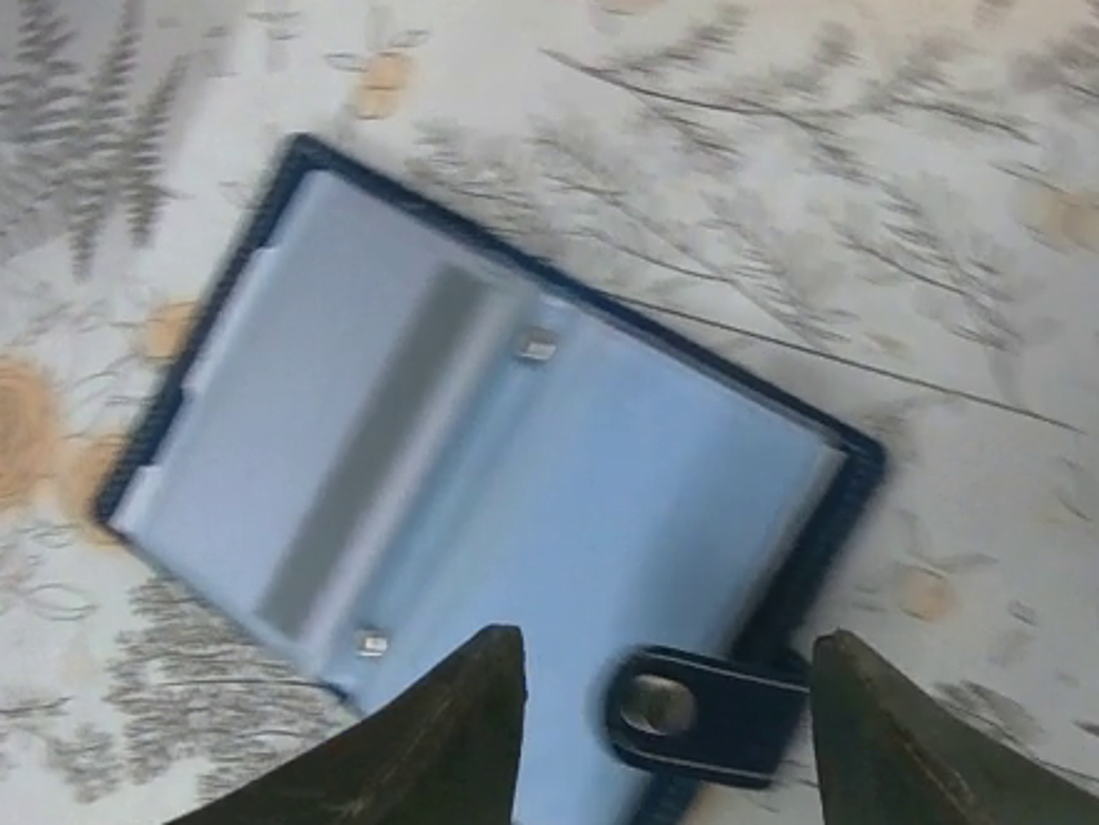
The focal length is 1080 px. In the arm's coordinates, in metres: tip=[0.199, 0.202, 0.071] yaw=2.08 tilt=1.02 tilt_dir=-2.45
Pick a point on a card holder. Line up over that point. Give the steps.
Card holder: pixel (444, 454)
Going straight down, the gripper lands at: (734, 655)
Error right in the image: about -0.063 m
Error up in the image: about 0.041 m
Image right, in the arm's axes = (cos(yaw), sin(yaw)) = (cos(2.08), sin(2.08)) = (-0.487, 0.873)
Image up, in the arm's axes = (-sin(yaw), cos(yaw)) = (-0.873, -0.487)
Move = error right * image right + error up * image up = -0.063 * (-0.487, 0.873) + 0.041 * (-0.873, -0.487) = (-0.005, -0.075) m
Target = tip + move = (0.199, 0.202) + (-0.005, -0.075) = (0.194, 0.127) m
Distance to move = sqrt((-0.005)^2 + (-0.075)^2) = 0.075 m
Lined up before moving (within 0.02 m)? 0.075 >= 0.02, so no
